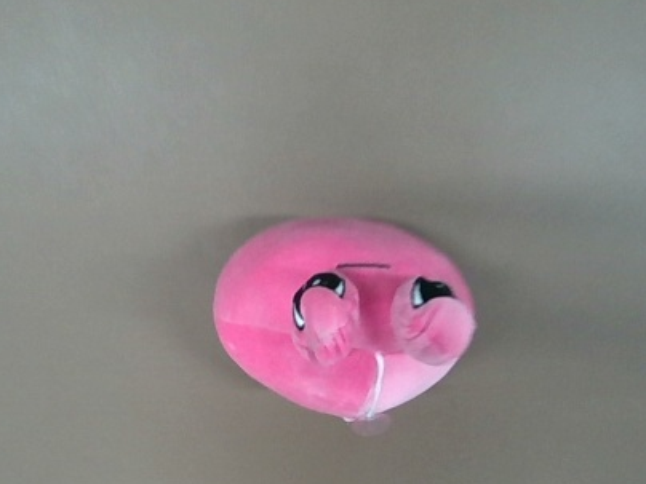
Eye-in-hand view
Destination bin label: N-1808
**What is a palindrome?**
A palindrome is a word or phrase that reads the same forwards and backwards, such as "level".

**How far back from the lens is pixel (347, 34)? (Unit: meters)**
I'd estimate 0.507 m.

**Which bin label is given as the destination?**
N-1808

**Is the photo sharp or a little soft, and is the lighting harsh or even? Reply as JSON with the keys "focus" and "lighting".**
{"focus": "a little soft", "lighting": "even"}

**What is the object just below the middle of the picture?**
A soft stuffed toy

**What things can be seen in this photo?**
A pink plush with black and white eyes lies on a plain greyish-brown surface.

